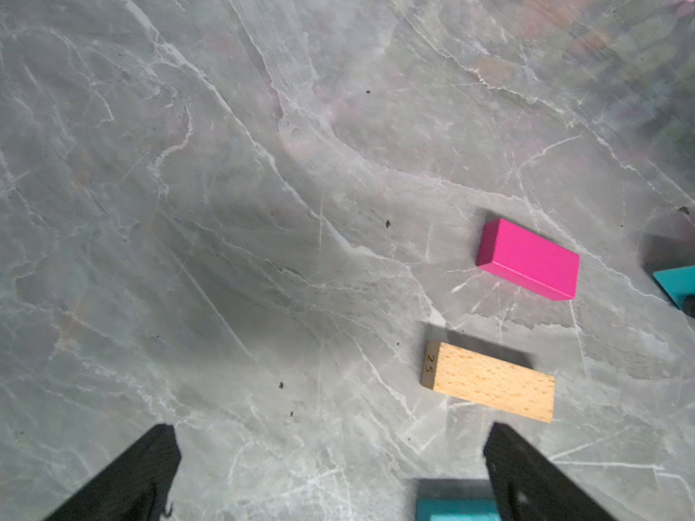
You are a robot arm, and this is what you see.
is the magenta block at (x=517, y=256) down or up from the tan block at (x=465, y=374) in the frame Up.
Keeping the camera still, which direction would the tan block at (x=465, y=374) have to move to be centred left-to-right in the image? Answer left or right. Left.
